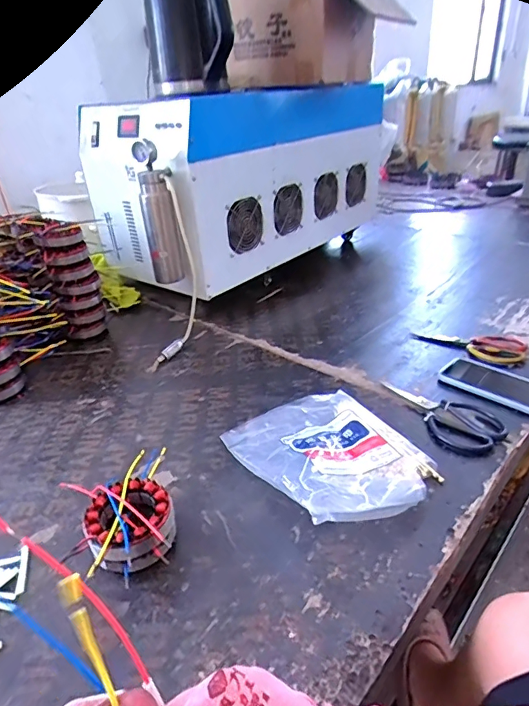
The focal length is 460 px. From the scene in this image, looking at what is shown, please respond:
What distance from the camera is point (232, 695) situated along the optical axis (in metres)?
0.27

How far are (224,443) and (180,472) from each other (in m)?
0.07

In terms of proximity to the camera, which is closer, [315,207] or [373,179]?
[315,207]

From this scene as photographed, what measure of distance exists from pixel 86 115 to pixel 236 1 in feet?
1.32

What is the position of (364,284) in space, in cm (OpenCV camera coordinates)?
(25.2, -17.3, 116.7)

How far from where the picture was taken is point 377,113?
1244 millimetres

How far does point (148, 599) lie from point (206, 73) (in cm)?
86.6

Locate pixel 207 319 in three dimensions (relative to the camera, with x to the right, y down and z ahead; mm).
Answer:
(-124, -73, 1005)

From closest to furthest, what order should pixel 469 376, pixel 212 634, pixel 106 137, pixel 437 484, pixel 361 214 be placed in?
pixel 212 634 < pixel 437 484 < pixel 469 376 < pixel 106 137 < pixel 361 214

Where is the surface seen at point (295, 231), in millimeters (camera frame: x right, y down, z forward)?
(76, -302, 1151)

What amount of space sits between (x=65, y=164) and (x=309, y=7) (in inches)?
39.25

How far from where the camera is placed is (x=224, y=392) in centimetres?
76.0

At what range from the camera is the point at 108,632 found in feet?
1.39

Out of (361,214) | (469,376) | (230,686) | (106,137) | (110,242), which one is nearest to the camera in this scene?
(230,686)

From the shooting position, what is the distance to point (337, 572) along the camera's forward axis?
1.526 feet

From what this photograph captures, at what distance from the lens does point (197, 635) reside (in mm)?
419

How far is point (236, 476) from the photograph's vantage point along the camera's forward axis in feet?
1.96

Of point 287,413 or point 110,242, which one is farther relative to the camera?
point 110,242

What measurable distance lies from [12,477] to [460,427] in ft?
1.99

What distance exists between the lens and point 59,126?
1.52m

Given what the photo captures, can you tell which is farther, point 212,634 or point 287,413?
point 287,413

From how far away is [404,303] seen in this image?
1049 mm

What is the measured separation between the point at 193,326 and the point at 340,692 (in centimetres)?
69.9
